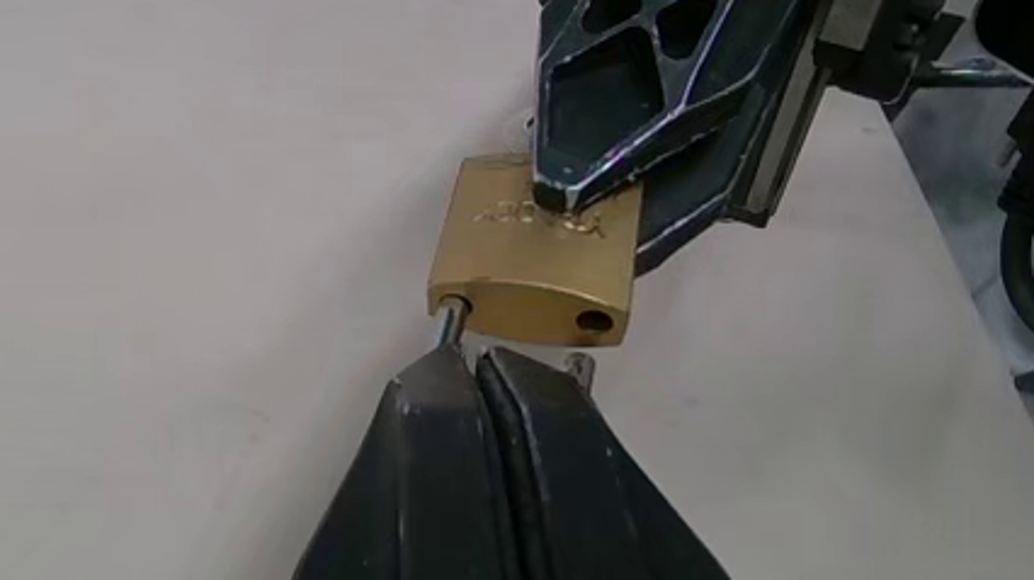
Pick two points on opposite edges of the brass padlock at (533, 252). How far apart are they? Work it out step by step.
Real size ≈ 2.3 cm
Endpoints: (443, 230), (634, 277)
Apparent size = √((634 − 443)² + (277 − 230)²) = 197 px
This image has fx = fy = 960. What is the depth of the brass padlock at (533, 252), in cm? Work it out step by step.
Distance from the camera = focal length × real size ÷ apparent size = 960 × 2.3 ÷ 197 = 11.2 cm
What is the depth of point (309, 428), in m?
0.218
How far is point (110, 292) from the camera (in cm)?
23.9
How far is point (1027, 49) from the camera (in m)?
0.152
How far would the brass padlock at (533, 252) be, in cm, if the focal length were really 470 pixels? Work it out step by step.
Distance from the camera = focal length × real size ÷ apparent size = 470 × 2.3 ÷ 197 = 5.5 cm
